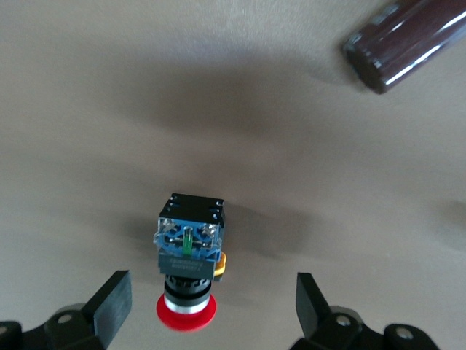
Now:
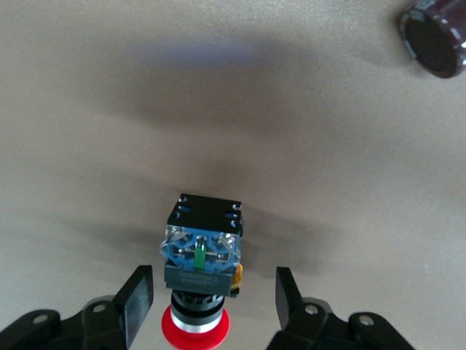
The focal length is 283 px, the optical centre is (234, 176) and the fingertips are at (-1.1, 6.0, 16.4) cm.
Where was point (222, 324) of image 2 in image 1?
[209, 306]
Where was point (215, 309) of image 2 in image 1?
[202, 292]
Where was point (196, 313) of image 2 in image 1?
[185, 296]
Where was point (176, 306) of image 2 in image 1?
[168, 290]
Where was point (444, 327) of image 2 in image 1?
[410, 311]
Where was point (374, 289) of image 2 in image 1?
[346, 276]
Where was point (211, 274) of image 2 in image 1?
[197, 260]
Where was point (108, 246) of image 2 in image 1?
[111, 232]
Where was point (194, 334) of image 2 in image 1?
[184, 315]
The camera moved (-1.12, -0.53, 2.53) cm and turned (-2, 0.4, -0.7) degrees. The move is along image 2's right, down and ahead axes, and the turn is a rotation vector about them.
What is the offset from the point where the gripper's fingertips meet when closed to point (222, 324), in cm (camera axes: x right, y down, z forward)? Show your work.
Match in image 1: (209, 306)
Lens distortion: small
With the camera's turn undone = (209, 306) rotated by (2, -0.4, 0.7) degrees = (206, 294)
Parallax in y = 294 - 324 = -30 px
Pixels from centre = 294 - 176 = 118 px
Depth = (focal length * move down - pixels from centre * move ahead) / parallax = (283 * (-0.53) - 118 * 2.53) / (-30) = (-149.99 - 298.54) / (-30) = -448.53 / (-30) = 15.0 cm
Right of the camera = (x - centre x) * depth / focal length = (222 - 234) * 15.0 / 283 = -0.6 cm
Down from the camera = (y - centre y) * depth / focal length = (324 - 176) * 15.0 / 283 = 7.8 cm
From the fingertips = (right, down, depth) - fingertips = (-0.6, 7.8, 15.0) - (-1.1, 6.0, 16.4) = (0.5, 1.8, -1.4) cm
Is that point where the fingertips would close? maybe
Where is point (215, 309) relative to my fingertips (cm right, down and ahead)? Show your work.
Match in image 1: (202, 292)
Lens distortion: small
With the camera's turn undone = (202, 292) rotated by (2, -0.4, 0.7) degrees = (199, 280)
Parallax in y = 280 - 309 = -29 px
Pixels from centre = 280 - 176 = 104 px
Depth = (focal length * move down - pixels from centre * move ahead) / parallax = (283 * (-0.53) - 104 * 2.53) / (-29) = (-149.99 - 263.12) / (-29) = -413.11 / (-29) = 14.2 cm
Right of the camera = (x - centre x) * depth / focal length = (215 - 234) * 14.2 / 283 = -1.0 cm
Down from the camera = (y - centre y) * depth / focal length = (309 - 176) * 14.2 / 283 = 6.7 cm
From the fingertips = (right, down, depth) - fingertips = (-1.0, 6.7, 14.2) - (-1.1, 6.0, 16.4) = (0.1, 0.7, -2.2) cm
Is that point where the fingertips would close? yes
